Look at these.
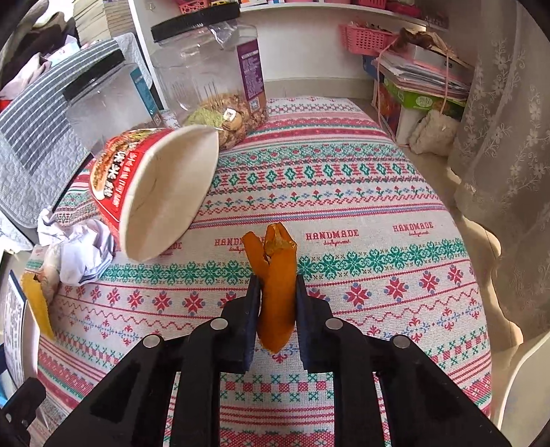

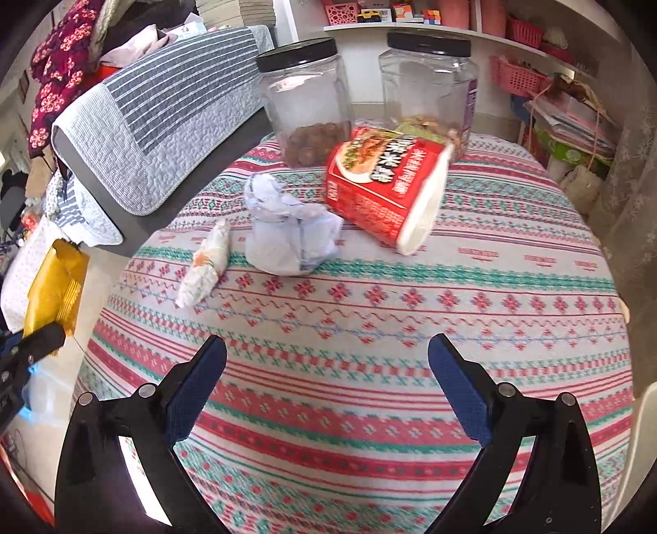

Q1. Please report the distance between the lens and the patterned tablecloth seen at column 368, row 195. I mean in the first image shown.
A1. 179 millimetres

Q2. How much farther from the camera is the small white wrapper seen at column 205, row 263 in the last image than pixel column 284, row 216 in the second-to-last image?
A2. 30 millimetres

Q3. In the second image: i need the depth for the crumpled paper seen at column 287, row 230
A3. 196 millimetres

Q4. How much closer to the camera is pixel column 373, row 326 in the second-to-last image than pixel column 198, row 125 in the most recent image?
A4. 355 millimetres

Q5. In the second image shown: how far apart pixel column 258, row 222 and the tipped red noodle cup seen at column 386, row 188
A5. 106 millimetres

